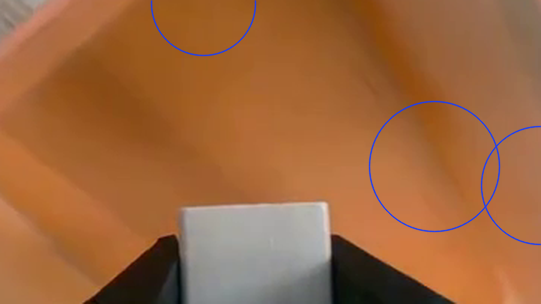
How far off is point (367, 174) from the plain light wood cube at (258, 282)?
7.2 cm
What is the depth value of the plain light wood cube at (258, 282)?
9.3 cm
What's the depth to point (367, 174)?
15.5 cm
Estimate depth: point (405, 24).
13.3 cm
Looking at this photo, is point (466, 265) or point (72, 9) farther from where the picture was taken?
point (466, 265)
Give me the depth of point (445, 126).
14.8 cm
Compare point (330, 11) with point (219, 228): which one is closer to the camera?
point (219, 228)
